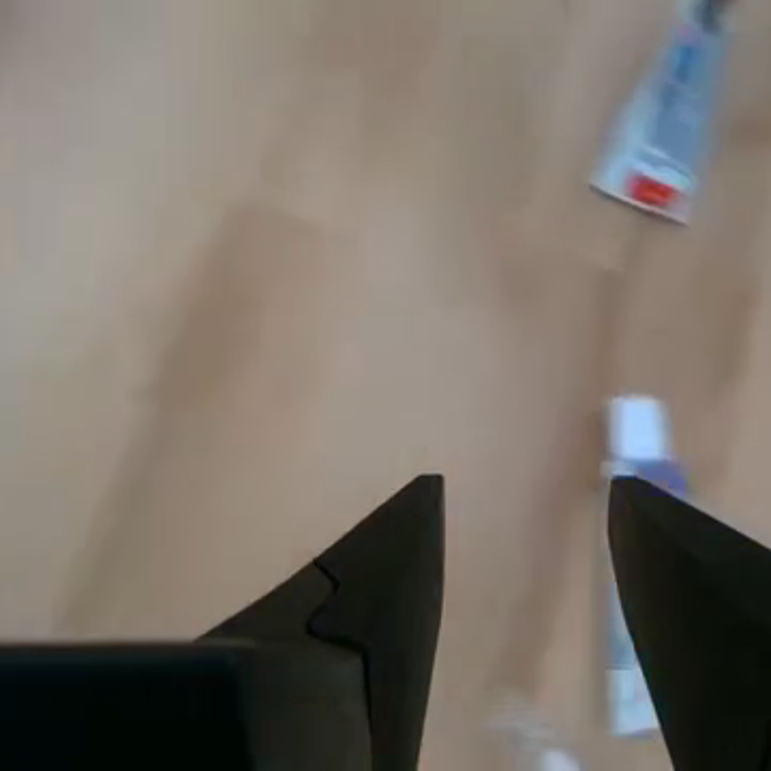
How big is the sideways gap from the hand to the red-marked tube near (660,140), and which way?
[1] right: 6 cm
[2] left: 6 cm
1
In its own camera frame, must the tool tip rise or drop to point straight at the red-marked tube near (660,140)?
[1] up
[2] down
1
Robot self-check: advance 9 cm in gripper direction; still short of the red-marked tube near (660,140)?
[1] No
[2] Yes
2
